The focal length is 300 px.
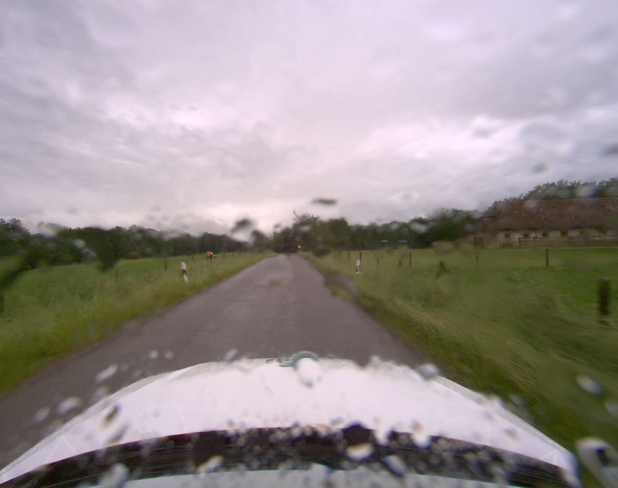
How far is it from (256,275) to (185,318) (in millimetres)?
9362

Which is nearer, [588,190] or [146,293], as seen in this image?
[146,293]

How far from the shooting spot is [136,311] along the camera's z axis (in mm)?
7020

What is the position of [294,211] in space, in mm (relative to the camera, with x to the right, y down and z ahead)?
(-3002, -5990, 56015)

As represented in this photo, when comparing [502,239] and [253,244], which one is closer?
[502,239]

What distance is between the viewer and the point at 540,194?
6700 cm

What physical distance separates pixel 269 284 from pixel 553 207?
5840cm

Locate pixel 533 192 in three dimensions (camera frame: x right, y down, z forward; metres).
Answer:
(48.70, -11.06, 70.45)

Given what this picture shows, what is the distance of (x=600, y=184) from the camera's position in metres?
65.7

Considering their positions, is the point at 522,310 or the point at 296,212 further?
the point at 296,212

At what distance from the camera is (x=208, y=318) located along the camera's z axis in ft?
21.4

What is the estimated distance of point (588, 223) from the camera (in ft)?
164

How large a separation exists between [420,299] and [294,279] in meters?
7.07

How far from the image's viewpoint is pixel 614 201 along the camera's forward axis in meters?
54.0

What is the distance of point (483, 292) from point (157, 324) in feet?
20.0

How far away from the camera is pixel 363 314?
7045 mm

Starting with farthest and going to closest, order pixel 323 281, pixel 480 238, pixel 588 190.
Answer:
pixel 588 190 > pixel 480 238 > pixel 323 281

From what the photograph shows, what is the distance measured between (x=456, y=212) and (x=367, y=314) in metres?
75.8

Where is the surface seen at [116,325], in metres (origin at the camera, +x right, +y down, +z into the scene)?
(-4.05, 1.68, 6.00)

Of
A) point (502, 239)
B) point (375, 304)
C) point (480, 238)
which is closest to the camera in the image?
point (375, 304)

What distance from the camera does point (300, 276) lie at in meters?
15.1

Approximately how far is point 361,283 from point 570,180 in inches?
3098

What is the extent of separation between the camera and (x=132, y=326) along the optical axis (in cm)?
628
